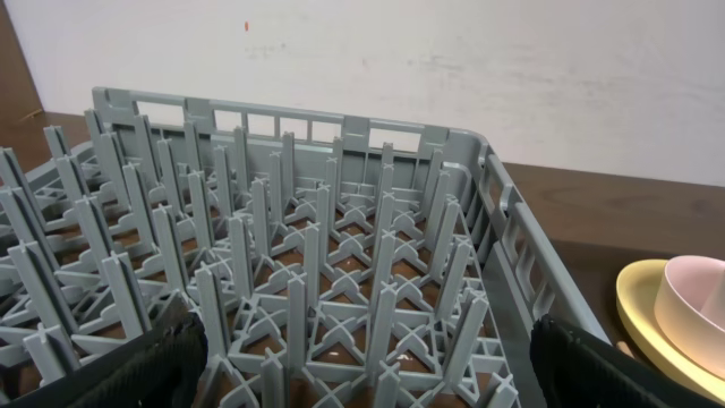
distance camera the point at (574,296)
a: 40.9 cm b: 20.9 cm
b
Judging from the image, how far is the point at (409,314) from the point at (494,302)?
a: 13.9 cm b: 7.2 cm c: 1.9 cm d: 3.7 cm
b
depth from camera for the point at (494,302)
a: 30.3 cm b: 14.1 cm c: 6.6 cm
a
